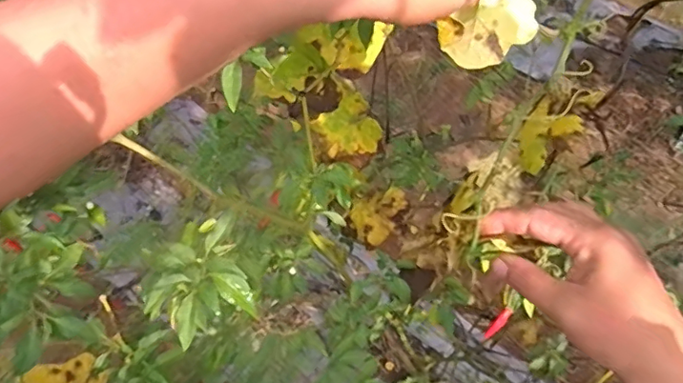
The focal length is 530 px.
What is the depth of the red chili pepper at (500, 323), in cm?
45.6
